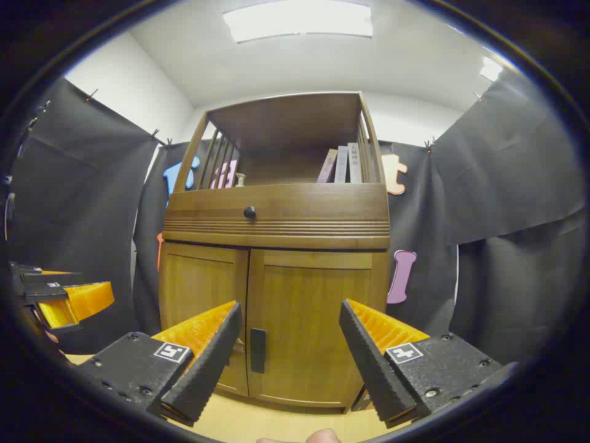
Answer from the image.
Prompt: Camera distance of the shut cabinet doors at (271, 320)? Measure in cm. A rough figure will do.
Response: 34

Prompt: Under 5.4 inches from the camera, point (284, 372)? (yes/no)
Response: No.

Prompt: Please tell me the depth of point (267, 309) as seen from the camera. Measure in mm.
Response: 352

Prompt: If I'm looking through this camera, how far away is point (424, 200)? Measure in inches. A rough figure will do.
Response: 38

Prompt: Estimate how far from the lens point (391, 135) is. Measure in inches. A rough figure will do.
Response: 45

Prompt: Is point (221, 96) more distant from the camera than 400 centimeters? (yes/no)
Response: No.

